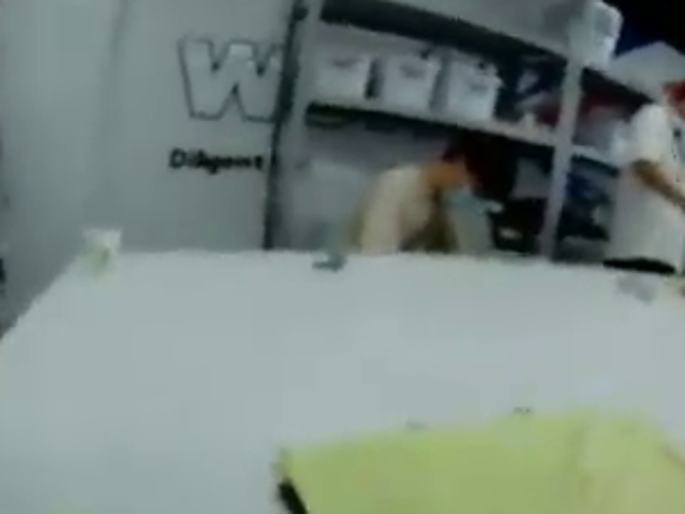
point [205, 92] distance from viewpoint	2.54 meters
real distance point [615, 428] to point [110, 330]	0.62 meters
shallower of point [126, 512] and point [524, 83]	Point [126, 512]
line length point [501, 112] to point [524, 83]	0.31 meters
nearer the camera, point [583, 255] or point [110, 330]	Point [110, 330]
